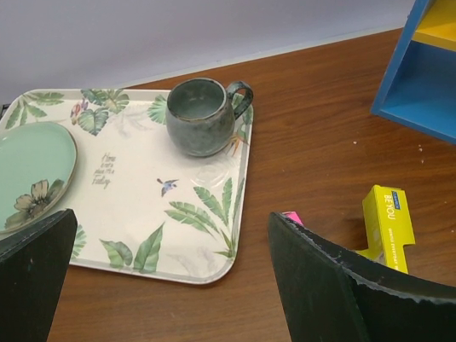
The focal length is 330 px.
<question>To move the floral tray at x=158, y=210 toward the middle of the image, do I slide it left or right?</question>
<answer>Right.</answer>
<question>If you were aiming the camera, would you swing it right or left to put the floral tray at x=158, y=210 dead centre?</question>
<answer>Left.</answer>
